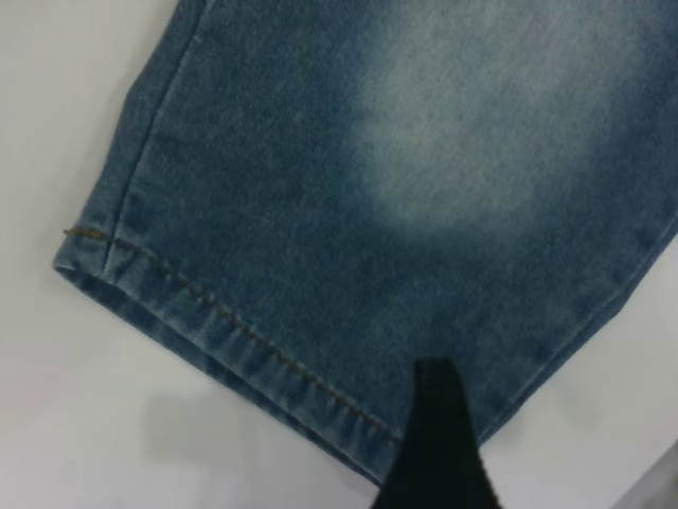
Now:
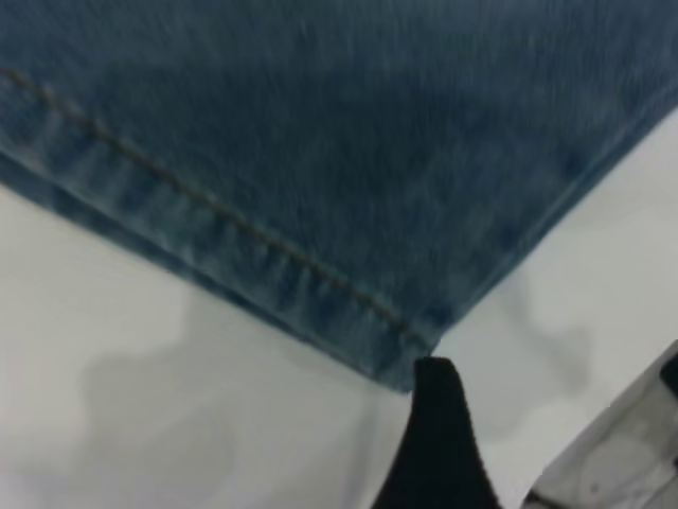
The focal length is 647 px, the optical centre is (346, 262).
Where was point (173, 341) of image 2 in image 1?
[268, 463]
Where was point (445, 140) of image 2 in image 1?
[455, 332]
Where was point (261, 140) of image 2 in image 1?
[334, 330]
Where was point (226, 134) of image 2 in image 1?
[313, 326]
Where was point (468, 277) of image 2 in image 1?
[472, 427]
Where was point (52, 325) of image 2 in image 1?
[193, 448]
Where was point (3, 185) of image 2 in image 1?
[176, 356]
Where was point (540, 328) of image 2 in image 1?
[528, 467]
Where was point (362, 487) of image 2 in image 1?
out of view
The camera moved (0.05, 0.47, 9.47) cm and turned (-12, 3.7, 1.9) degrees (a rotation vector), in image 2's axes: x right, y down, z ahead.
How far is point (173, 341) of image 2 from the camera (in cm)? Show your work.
Same point in image 1: (268, 463)
Lens distortion: small
Without the rotation = (268, 463) rotated by (12, -3.7, -1.9) degrees = (234, 326)
Disparity in x = 234 - 173 = 61 px
Pixels from centre = 234 - 346 = -112 px
Depth = (focal length * move right - pixels from centre * move ahead) / disparity = (647 * 0.05 - (-112) * 9.47) / 61 = (32.35 - (-1060.64)) / 61 = 1092.99 / 61 = 17.9 cm
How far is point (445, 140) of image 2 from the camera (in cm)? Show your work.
Same point in image 1: (455, 332)
Lens distortion: small
Without the rotation = (455, 332) rotated by (12, -3.7, -1.9) degrees = (412, 193)
Disparity in y = 193 - 140 = 53 px
Pixels from centre = 193 - 262 = -69 px
Depth = (focal length * move down - pixels from centre * move ahead) / disparity = (647 * 0.47 - (-69) * 9.47) / 53 = (304.09 - (-653.43)) / 53 = 957.52 / 53 = 18.1 cm
